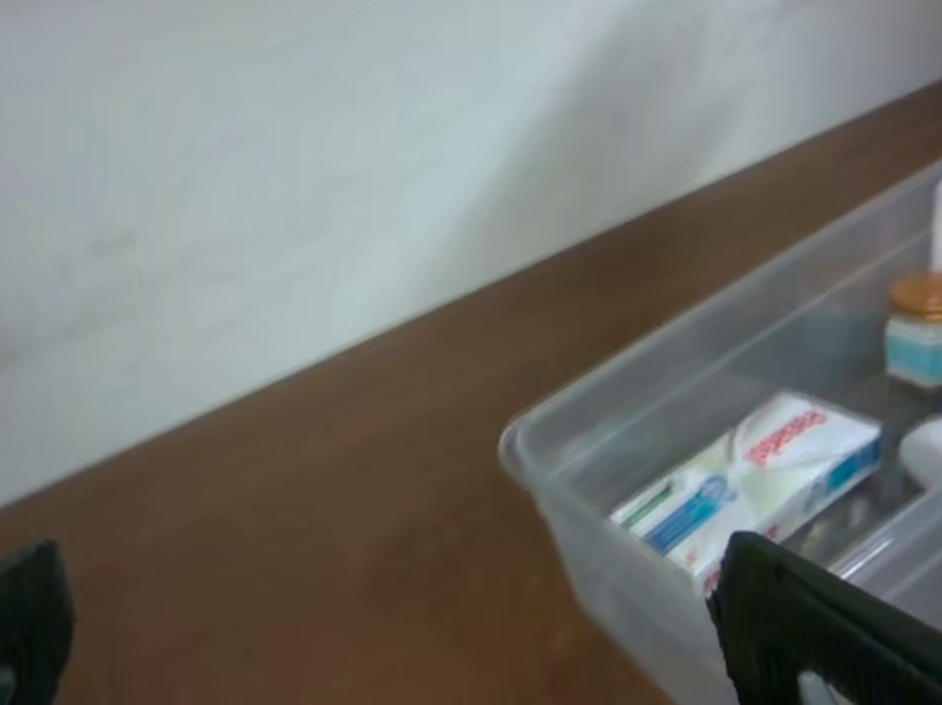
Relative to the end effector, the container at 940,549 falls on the right.
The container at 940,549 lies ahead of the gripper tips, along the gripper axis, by 9.3 centimetres.
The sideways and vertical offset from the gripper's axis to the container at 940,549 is 17.7 centimetres right and 8.5 centimetres down.
